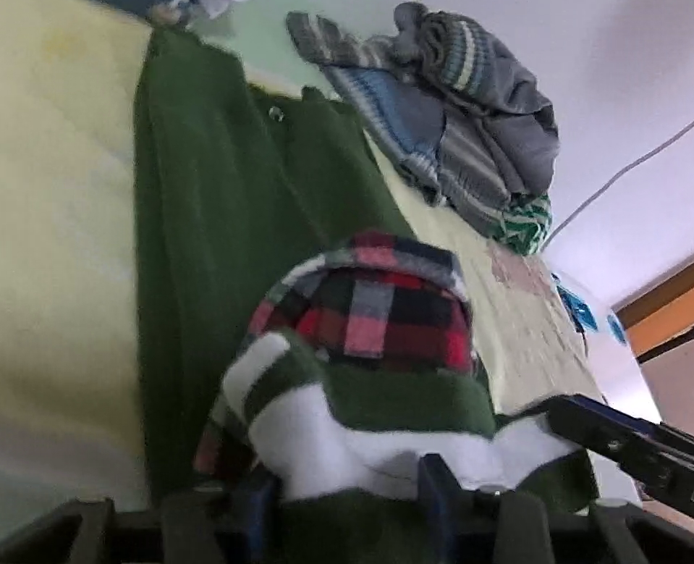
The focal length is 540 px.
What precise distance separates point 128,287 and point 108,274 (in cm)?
1.0

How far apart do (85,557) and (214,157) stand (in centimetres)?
21.7

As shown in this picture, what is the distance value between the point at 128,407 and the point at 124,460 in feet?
0.07

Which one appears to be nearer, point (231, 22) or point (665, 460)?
point (665, 460)

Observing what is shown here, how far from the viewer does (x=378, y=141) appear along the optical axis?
47.0 centimetres

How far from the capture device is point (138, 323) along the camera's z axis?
0.638 ft

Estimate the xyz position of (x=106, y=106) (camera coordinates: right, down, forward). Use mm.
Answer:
(-128, -96, 258)

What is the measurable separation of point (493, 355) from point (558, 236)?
0.79 m

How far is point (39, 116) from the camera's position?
22.1 centimetres

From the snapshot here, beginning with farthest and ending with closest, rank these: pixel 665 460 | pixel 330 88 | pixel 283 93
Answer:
pixel 330 88 > pixel 283 93 > pixel 665 460

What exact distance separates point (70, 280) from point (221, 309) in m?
0.06

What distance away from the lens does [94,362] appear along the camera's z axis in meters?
0.18

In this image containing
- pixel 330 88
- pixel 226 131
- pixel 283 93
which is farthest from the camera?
pixel 330 88

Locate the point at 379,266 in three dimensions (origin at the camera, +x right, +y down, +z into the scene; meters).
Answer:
(0.011, -0.005, 0.180)

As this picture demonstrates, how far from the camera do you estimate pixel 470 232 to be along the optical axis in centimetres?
49.9

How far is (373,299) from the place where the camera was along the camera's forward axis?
0.18 m

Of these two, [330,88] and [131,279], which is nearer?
[131,279]

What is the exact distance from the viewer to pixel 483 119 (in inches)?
20.14

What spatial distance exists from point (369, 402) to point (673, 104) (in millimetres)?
940

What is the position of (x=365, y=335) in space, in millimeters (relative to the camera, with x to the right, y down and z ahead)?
(6, 17, 169)

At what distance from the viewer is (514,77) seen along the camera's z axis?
50.6cm

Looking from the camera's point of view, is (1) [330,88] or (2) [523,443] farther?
(1) [330,88]

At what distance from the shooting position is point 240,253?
9.04 inches
